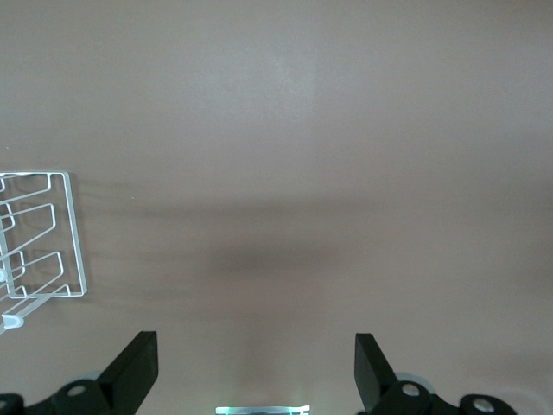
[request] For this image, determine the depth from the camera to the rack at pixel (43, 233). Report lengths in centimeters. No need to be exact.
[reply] about 59 cm
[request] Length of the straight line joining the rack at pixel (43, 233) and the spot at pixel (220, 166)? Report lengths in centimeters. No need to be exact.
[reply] about 34 cm
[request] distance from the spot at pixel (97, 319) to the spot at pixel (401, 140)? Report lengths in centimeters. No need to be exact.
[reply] about 65 cm
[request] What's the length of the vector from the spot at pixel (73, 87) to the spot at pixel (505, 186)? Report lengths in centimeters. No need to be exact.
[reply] about 75 cm
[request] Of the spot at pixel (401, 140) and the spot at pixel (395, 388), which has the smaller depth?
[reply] the spot at pixel (395, 388)
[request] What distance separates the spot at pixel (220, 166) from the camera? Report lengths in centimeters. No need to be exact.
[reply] about 57 cm
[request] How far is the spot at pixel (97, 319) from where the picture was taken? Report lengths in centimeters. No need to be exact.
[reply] about 64 cm
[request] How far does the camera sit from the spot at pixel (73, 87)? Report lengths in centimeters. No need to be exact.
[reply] about 53 cm
